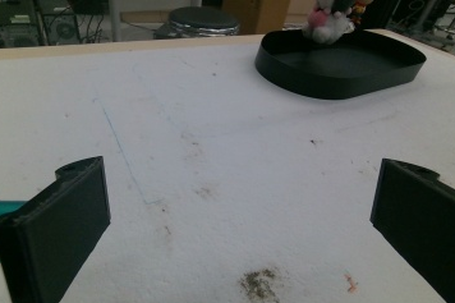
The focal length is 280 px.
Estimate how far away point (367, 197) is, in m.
0.223
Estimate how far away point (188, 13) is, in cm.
129.1
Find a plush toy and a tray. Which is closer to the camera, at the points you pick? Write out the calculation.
Plush toy: pixel (325, 22), depth ~ 43.0 cm
Tray: pixel (336, 79), depth ~ 33.1 cm
Comparison: 33.1 < 43.0
Closer to the camera: tray
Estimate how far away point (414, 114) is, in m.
0.363
